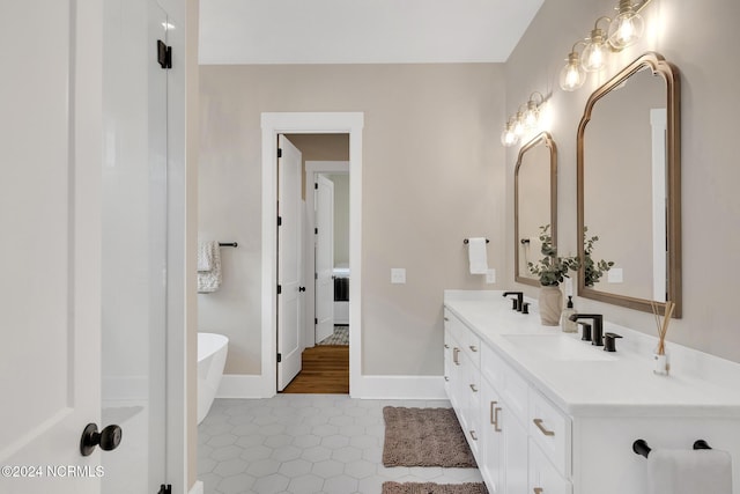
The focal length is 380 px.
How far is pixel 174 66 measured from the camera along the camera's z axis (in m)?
1.52

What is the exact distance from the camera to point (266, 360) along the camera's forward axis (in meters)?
3.15

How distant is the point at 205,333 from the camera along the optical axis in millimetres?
3061

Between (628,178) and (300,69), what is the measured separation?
101 inches

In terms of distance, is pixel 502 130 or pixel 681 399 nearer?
pixel 681 399

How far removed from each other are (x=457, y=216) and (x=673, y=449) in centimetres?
231

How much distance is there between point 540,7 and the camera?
2428 millimetres

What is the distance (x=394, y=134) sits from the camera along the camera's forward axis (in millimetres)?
3148

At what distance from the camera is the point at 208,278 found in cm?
306

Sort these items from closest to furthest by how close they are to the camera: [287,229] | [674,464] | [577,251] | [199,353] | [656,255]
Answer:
[674,464]
[656,255]
[577,251]
[199,353]
[287,229]

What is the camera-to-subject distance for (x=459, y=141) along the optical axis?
10.3 ft

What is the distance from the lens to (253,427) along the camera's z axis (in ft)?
8.63

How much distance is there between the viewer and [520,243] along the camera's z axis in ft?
9.24

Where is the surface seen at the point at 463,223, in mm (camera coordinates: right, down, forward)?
(760, -189, 3143)

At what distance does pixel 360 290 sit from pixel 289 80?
1822mm

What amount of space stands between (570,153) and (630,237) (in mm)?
714

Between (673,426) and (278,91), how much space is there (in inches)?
125

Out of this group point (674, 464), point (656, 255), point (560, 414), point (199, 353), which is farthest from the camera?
point (199, 353)

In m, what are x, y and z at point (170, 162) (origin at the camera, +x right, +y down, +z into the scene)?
(-0.80, -0.34, 1.54)

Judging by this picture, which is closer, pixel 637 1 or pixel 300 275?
pixel 637 1

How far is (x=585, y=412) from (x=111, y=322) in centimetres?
140

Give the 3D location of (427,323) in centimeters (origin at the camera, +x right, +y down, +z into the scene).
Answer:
(47, 62, 315)

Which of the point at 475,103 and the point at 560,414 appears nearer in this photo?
the point at 560,414
